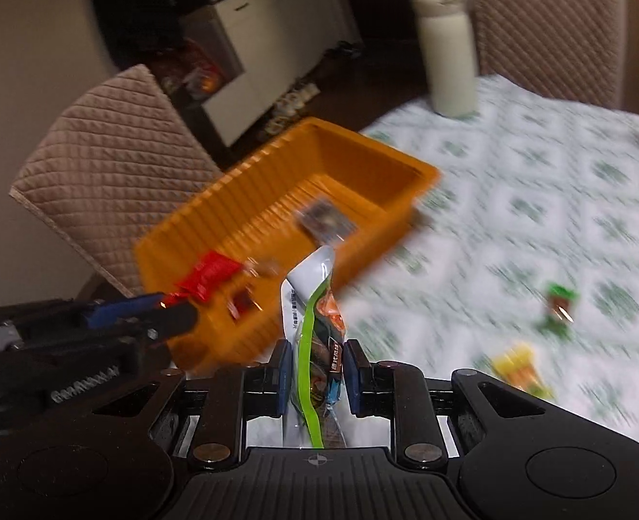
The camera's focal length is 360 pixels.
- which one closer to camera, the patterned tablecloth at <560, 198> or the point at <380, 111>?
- the patterned tablecloth at <560, 198>
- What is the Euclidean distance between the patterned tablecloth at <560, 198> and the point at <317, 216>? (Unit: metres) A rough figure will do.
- 0.26 meters
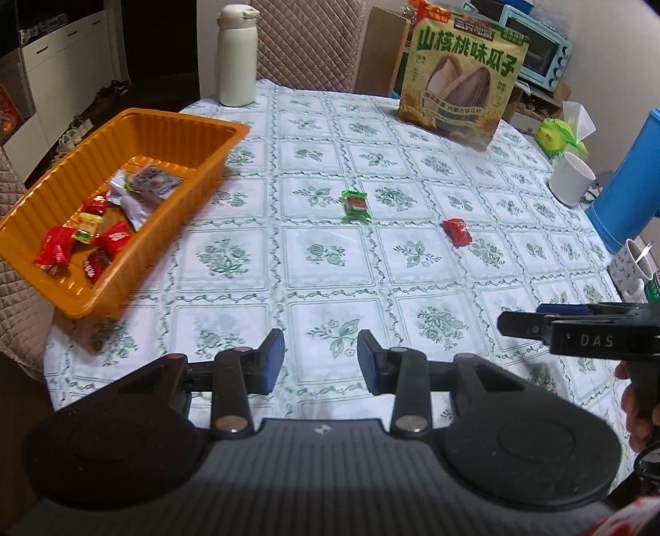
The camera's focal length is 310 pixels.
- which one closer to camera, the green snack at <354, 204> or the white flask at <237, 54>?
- the green snack
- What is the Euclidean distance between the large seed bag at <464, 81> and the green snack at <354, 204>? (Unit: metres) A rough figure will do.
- 0.32 meters
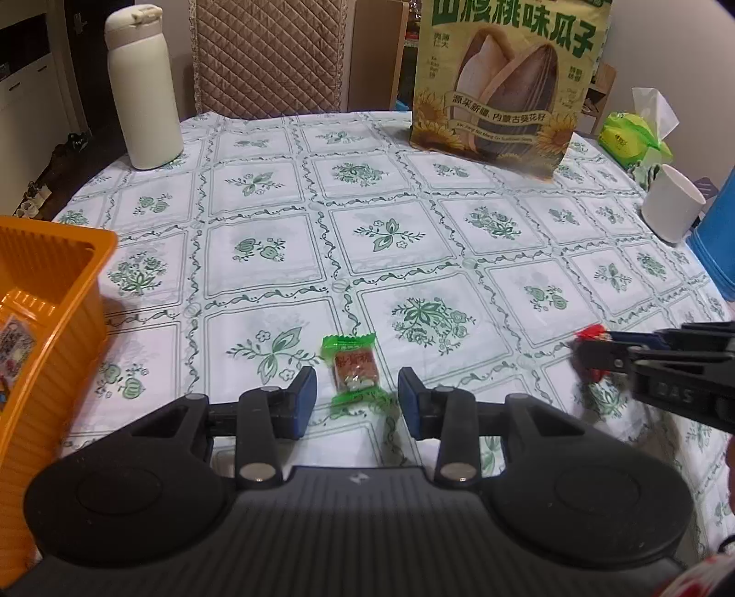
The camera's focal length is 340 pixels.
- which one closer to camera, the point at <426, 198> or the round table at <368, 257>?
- the round table at <368, 257>
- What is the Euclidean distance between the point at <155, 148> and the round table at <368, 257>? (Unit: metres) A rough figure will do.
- 0.26 meters
